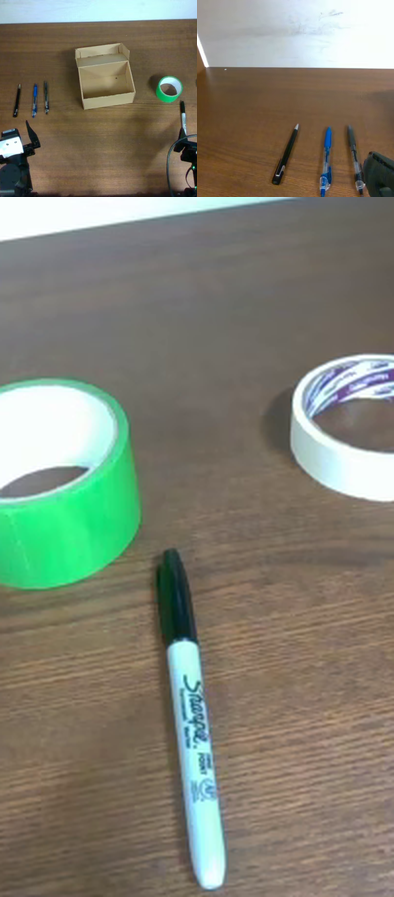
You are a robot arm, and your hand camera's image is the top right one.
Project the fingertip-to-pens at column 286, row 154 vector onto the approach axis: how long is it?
16.6 cm.
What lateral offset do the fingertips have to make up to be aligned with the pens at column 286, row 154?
0.9 cm right.
